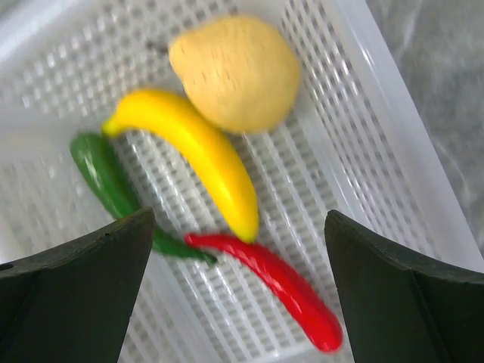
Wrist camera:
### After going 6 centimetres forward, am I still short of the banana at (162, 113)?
Yes.

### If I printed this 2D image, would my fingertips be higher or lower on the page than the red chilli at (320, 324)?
Higher.

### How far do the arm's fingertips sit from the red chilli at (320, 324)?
Around 14.5 centimetres.

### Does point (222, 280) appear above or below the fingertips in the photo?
Below.

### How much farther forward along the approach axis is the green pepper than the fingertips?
Around 9.0 centimetres.

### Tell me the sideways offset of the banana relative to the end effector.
Left 6.0 centimetres.

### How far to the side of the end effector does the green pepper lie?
Left 12.3 centimetres.

